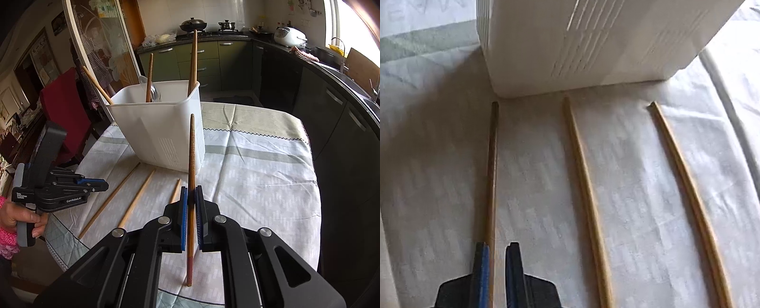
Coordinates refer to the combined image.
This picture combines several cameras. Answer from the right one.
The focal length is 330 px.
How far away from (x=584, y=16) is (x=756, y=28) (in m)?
0.270

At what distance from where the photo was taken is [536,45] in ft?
0.479

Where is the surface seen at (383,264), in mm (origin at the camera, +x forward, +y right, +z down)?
(137, -89, 54)

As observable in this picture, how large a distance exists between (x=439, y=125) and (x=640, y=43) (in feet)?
0.384

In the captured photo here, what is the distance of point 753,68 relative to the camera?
267 millimetres

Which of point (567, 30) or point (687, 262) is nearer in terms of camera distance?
point (567, 30)

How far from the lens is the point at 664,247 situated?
18.0 centimetres

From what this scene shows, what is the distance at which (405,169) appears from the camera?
0.157 metres

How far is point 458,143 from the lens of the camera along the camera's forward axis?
0.170 m

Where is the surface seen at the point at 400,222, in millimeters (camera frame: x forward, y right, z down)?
(147, -83, 34)

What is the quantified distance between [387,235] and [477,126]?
0.076 meters

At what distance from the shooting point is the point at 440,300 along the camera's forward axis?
0.271 feet

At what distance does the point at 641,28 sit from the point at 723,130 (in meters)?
0.113

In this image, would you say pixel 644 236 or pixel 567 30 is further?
pixel 644 236

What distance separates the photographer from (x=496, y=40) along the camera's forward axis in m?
0.138

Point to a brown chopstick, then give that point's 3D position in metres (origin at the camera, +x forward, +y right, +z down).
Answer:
[490,186], at (0.166, -0.040, 0.017)

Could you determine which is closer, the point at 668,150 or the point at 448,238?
the point at 448,238

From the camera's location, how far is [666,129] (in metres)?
0.207
